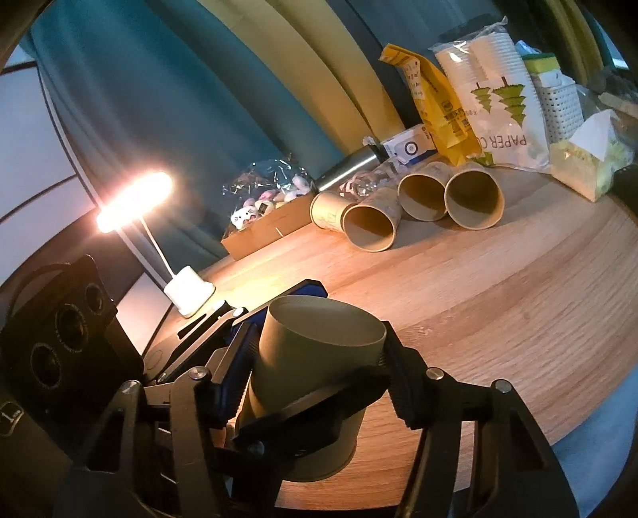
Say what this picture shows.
A black gripper holds paper cups over a wooden table with more cups, packages and a lit lamp on it.
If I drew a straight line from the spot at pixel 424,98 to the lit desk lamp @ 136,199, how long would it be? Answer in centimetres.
Around 55.7 centimetres.
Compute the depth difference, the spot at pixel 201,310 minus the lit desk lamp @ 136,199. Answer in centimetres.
Around 13.7 centimetres.
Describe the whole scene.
A black gripper in the foreground holds pale paper cups above a light wooden table. Four more paper cups lie on their sides near the back, beside a cardboard box of small wrapped items, a yellow pouch and a bag of stacked white cups. A lit white lamp stands on the left, with blue and yellow curtains behind.
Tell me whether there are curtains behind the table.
Yes, there are.
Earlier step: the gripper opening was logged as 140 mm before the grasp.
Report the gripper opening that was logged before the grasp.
The gripper opening was logged as 140 mm.
